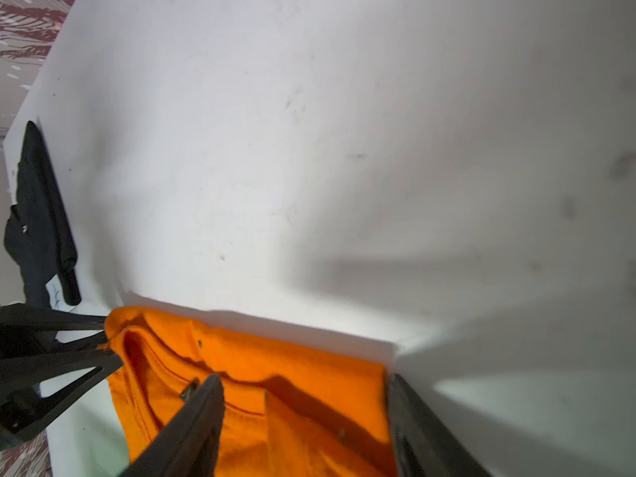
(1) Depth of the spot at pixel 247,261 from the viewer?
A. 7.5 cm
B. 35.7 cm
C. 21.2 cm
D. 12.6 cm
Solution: D
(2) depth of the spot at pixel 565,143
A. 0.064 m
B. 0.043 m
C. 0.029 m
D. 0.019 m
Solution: A
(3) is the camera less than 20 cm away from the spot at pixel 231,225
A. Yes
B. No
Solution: A
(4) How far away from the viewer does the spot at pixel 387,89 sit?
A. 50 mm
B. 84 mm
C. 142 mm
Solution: B
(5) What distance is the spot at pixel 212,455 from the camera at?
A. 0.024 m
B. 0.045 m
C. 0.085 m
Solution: C
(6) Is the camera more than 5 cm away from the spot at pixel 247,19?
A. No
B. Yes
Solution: B
